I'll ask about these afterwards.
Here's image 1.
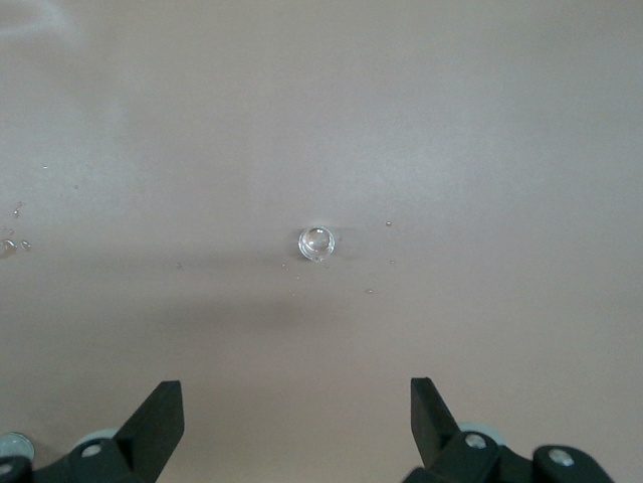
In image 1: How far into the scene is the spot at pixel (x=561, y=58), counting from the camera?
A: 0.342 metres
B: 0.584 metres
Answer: B: 0.584 metres
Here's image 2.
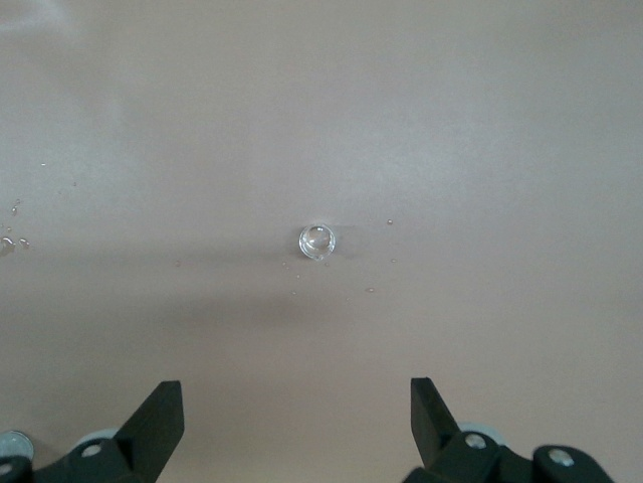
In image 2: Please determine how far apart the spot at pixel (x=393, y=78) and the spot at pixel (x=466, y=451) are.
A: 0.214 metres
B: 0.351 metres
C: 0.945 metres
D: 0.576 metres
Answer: D: 0.576 metres
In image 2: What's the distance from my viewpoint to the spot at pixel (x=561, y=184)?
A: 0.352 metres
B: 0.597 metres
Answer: B: 0.597 metres
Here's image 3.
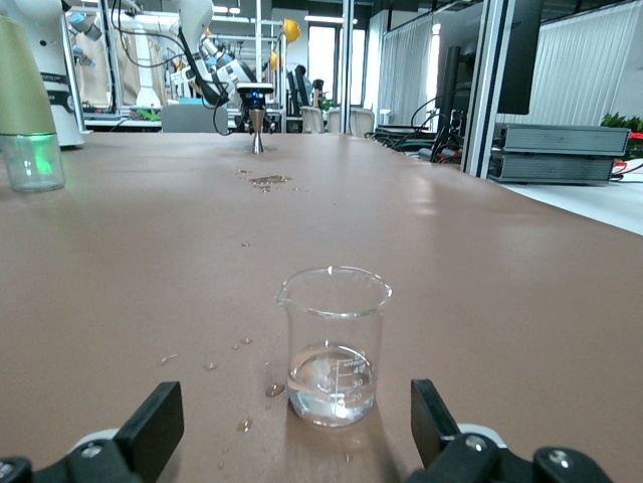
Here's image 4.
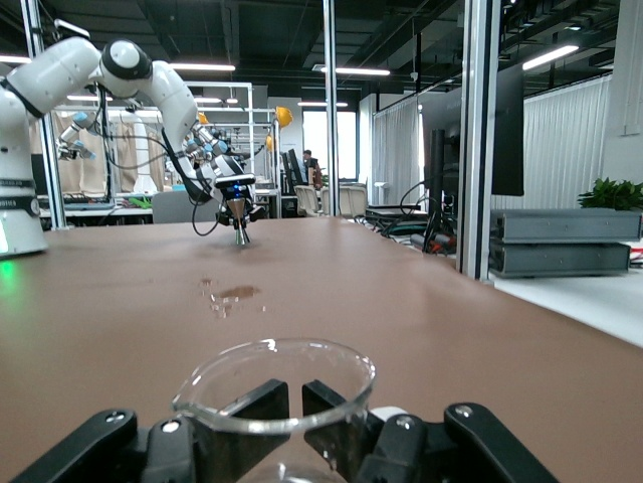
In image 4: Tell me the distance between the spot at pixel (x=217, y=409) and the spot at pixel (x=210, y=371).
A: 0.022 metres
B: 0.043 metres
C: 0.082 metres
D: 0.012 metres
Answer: D: 0.012 metres
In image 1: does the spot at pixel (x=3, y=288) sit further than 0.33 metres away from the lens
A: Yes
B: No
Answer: A: Yes
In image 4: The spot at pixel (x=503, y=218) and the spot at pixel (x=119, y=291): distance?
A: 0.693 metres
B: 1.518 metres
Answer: A: 0.693 metres
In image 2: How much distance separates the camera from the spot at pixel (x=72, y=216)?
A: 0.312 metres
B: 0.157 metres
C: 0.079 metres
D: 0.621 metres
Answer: D: 0.621 metres
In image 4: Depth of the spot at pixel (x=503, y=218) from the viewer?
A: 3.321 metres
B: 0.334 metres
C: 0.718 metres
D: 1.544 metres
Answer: C: 0.718 metres
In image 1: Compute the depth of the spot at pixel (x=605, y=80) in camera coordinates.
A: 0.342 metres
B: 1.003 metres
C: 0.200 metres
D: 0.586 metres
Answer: D: 0.586 metres
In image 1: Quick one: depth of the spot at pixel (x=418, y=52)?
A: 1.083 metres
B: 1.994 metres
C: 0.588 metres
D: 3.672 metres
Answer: C: 0.588 metres
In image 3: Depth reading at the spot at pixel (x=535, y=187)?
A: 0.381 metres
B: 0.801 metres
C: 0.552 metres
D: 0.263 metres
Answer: B: 0.801 metres
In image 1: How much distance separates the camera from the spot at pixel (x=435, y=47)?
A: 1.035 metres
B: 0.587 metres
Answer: B: 0.587 metres
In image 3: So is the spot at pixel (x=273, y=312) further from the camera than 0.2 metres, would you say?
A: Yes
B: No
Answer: A: Yes
